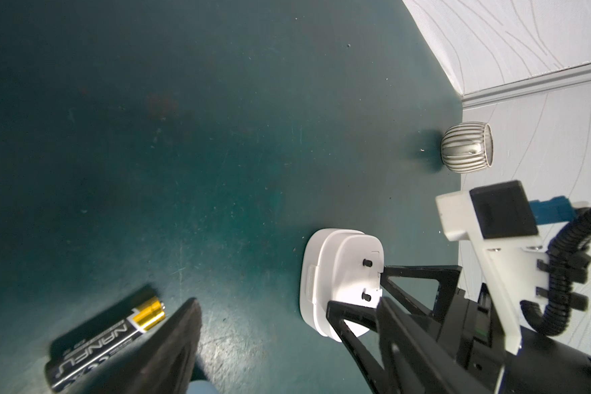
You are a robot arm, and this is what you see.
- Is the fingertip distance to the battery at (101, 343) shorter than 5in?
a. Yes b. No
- a
